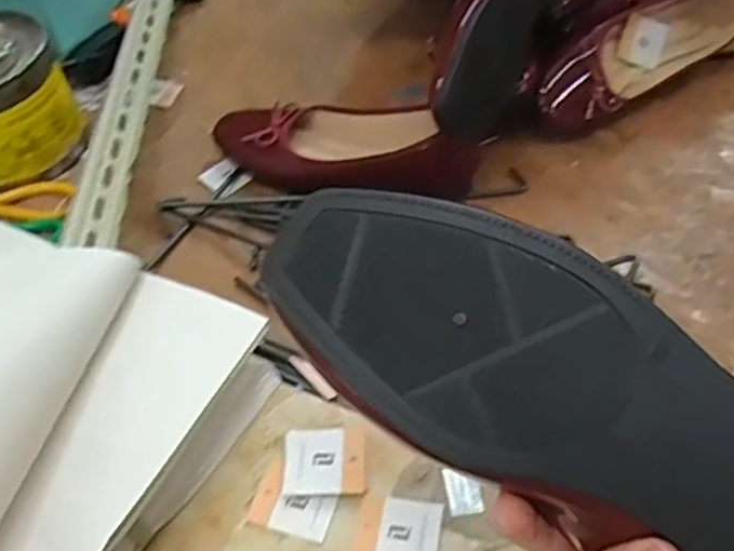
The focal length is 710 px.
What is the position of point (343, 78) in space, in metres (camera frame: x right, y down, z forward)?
(-0.025, -0.212, 0.760)

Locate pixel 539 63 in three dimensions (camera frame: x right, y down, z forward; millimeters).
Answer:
(166, -204, 673)

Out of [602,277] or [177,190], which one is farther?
[177,190]

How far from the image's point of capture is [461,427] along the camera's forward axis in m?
0.212

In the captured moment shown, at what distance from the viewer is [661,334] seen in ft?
0.703

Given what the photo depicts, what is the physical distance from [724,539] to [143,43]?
0.652 meters

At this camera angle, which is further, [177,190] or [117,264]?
[177,190]

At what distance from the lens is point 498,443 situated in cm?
21.3

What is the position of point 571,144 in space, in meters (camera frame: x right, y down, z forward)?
(0.197, -0.127, 0.677)

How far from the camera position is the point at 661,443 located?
0.213 metres

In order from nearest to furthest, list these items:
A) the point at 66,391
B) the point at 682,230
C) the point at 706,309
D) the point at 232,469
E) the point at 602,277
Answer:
the point at 602,277 → the point at 66,391 → the point at 232,469 → the point at 706,309 → the point at 682,230

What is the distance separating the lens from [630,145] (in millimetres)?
671

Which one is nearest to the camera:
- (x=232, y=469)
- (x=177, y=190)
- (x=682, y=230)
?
(x=232, y=469)

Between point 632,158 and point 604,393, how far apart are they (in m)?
0.505

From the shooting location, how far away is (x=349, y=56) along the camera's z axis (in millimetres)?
784

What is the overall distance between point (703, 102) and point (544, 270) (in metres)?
0.592

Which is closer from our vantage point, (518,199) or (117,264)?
(117,264)

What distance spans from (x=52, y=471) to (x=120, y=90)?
14.66 inches

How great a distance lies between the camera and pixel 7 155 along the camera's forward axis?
62.6cm

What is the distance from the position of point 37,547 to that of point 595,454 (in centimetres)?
30.7

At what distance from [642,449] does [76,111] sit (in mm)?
620

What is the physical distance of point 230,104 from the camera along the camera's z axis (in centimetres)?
74.9

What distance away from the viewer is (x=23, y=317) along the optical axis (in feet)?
1.321
